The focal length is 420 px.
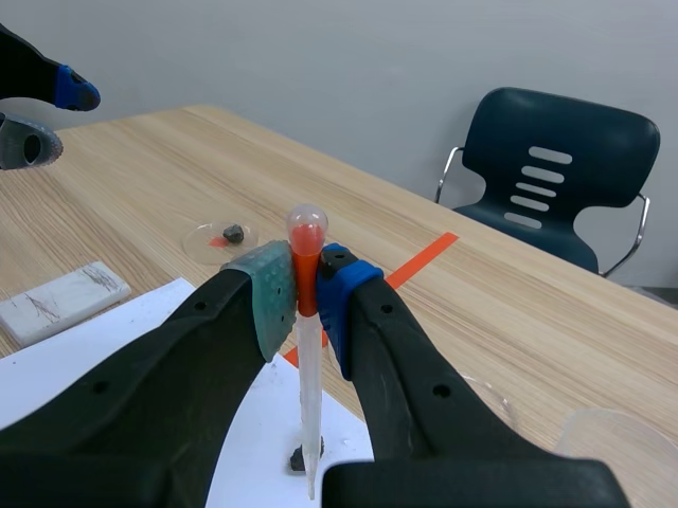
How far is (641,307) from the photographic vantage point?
50.4 centimetres

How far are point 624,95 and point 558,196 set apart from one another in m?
0.30

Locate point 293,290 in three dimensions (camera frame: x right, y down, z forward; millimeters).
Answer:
(-15, 11, 121)

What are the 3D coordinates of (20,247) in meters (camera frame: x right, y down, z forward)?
(-0.374, -0.005, 0.472)

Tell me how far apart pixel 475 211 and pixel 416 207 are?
65.7 cm

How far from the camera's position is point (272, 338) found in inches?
4.34

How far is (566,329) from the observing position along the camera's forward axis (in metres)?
0.46

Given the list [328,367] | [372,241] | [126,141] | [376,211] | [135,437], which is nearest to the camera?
[135,437]

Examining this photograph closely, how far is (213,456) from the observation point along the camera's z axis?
85 millimetres

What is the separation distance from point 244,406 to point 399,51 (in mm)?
1024

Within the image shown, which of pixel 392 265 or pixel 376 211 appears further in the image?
pixel 376 211

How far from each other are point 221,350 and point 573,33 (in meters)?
1.23

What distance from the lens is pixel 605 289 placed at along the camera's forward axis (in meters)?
0.53

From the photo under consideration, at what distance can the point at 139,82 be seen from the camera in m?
1.10

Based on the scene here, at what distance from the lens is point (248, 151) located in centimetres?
75.5

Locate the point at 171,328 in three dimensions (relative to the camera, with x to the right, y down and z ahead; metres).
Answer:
(-0.033, 0.014, 0.077)

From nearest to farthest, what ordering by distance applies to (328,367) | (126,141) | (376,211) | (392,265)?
(328,367) → (392,265) → (376,211) → (126,141)

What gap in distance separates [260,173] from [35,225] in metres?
0.32

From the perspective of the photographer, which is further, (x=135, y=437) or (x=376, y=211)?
(x=376, y=211)

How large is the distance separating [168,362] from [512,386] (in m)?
0.39

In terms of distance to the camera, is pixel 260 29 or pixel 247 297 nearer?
pixel 247 297

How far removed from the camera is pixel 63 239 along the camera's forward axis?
491mm

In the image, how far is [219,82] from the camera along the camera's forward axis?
111.7cm
